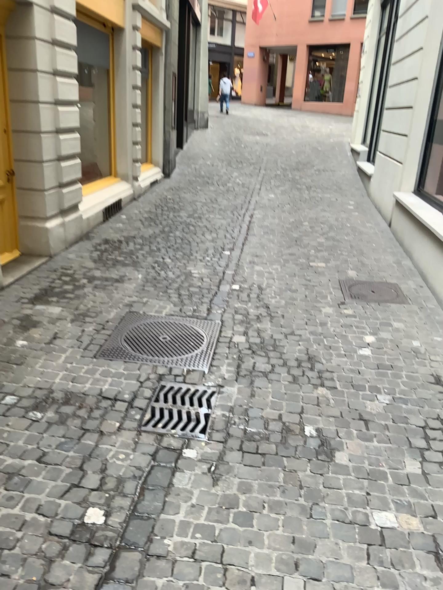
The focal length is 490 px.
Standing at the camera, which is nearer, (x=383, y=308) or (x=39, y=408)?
(x=39, y=408)

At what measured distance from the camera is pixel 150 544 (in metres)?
1.97

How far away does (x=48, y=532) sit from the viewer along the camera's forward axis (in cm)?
201

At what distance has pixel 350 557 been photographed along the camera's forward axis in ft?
6.37

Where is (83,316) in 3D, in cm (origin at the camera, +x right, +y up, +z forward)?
(-114, -23, 407)

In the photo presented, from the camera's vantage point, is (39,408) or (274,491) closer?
(274,491)

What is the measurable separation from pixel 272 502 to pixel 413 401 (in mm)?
1323

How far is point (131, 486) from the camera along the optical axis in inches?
90.2

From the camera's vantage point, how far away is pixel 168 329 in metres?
3.94

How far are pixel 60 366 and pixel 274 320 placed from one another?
1.78 meters

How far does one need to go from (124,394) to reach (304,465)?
3.93 ft

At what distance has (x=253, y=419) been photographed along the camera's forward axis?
2.87m

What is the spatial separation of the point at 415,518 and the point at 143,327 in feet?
7.93

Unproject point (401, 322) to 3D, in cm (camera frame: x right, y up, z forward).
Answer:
(156, -29, 424)

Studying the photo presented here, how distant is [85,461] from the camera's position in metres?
2.44

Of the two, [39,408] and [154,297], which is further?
[154,297]

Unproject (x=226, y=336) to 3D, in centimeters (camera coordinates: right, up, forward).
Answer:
(4, -38, 388)

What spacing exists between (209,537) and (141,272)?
3222 millimetres

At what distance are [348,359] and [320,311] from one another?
2.81 ft

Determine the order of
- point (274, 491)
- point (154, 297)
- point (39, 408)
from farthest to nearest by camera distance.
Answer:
point (154, 297) > point (39, 408) > point (274, 491)

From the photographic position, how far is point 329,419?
2.88m

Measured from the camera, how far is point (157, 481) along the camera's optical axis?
2340 mm

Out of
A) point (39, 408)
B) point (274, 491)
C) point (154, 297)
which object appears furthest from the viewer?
point (154, 297)
